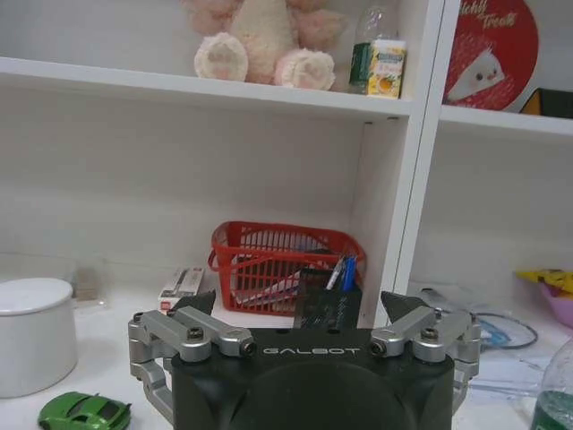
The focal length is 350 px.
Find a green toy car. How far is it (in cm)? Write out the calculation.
Position in the image: (85, 410)
Endpoints: (40, 410), (130, 410)
Size in the image = 130 - 40 = 90 px
Physical size: about 8.1 cm
Depth = focal length * physical size / size in the image = 350 * 8.1 / 90 = 31.5 cm
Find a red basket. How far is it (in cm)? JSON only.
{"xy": [284, 265], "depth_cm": 54.5}
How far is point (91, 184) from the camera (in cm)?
69.2
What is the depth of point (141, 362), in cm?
15.9
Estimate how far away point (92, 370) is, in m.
0.405
